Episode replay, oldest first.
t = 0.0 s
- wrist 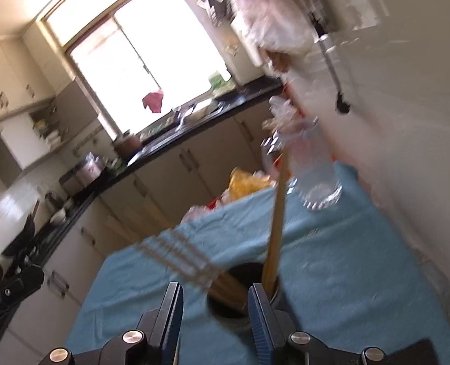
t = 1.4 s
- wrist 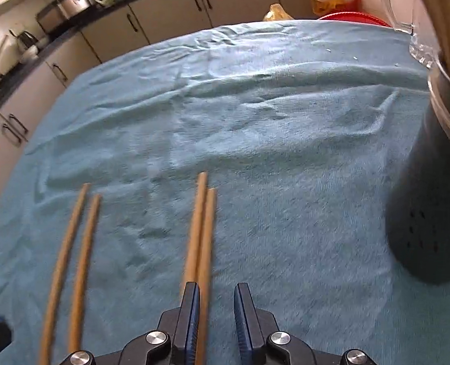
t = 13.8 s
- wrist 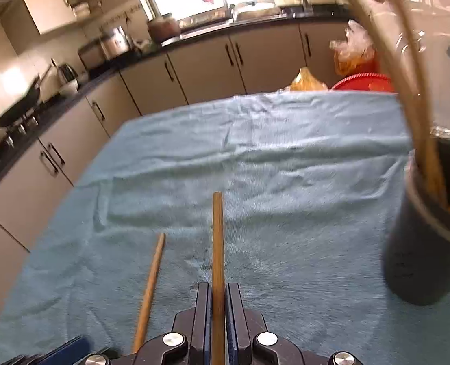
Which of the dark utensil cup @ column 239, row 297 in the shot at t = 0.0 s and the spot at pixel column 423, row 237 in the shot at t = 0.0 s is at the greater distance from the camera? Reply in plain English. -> Farther: the spot at pixel column 423, row 237 in the shot at t = 0.0 s
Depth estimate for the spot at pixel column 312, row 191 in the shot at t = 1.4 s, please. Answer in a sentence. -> It's 15.0 centimetres away.
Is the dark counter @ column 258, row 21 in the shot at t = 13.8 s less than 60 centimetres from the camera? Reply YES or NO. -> NO.
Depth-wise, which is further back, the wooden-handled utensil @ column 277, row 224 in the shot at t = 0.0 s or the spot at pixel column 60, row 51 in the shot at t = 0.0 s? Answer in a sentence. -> The spot at pixel column 60, row 51 in the shot at t = 0.0 s is further away.
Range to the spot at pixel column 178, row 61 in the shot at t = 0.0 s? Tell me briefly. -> About 183.0 centimetres.
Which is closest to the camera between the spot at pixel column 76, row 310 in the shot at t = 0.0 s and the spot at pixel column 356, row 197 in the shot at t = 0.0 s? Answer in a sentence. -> I'd say the spot at pixel column 356, row 197 in the shot at t = 0.0 s.
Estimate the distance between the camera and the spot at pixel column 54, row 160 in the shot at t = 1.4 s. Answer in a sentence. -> It's about 25.4 centimetres away.
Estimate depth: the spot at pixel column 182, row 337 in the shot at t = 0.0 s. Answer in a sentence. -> It's 31.9 centimetres away.
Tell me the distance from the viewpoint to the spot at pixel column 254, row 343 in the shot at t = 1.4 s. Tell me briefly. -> Depth: 6.6 centimetres.
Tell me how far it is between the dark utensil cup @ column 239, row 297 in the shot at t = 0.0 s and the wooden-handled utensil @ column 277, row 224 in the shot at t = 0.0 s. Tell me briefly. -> About 9.5 centimetres.
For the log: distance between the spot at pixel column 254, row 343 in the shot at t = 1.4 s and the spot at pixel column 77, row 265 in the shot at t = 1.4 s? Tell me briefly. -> 15.3 centimetres or so.
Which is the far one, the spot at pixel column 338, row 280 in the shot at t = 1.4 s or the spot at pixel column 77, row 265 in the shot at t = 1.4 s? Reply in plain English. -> The spot at pixel column 77, row 265 in the shot at t = 1.4 s, I'd say.
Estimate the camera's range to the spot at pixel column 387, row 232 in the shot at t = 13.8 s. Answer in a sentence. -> It's about 18.7 centimetres away.
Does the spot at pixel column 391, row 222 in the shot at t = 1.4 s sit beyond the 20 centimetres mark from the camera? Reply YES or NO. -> NO.
